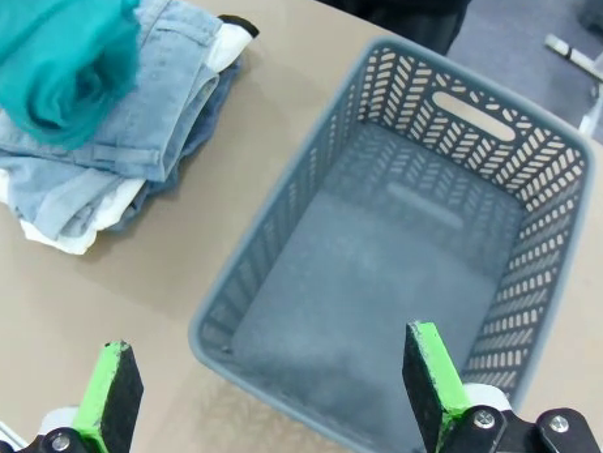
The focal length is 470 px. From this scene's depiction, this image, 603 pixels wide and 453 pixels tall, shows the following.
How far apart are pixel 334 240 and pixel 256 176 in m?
0.102

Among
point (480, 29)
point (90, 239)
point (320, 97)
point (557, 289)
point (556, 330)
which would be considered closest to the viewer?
point (557, 289)

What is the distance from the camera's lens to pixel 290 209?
38.8 centimetres

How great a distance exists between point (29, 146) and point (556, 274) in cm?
44.7

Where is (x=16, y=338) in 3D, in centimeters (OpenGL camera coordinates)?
(-28.2, -11.2, -40.4)

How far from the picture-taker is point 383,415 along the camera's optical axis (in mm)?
394

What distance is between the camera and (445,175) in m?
0.474

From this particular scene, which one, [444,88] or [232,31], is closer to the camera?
[444,88]

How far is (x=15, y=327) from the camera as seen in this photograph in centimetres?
40.8

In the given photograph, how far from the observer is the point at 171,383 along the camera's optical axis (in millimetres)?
402

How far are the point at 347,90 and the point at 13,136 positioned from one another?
0.293 meters

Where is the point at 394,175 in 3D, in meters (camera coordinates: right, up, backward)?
(0.094, 0.051, -0.472)

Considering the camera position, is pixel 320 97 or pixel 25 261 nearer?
pixel 25 261

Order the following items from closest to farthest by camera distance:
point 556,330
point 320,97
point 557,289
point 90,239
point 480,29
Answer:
point 557,289 < point 90,239 < point 556,330 < point 320,97 < point 480,29

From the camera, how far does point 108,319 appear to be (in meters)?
0.417

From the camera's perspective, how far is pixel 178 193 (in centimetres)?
46.1

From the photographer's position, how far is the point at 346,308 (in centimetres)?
42.6

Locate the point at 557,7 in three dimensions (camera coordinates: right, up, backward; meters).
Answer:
(1.187, 1.007, -1.806)

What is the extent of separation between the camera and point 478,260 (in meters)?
0.446

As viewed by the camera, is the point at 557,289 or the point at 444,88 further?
the point at 444,88

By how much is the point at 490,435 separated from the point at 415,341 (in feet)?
0.127

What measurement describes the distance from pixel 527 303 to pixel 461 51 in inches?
60.43

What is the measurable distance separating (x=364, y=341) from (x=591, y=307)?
10.05 inches
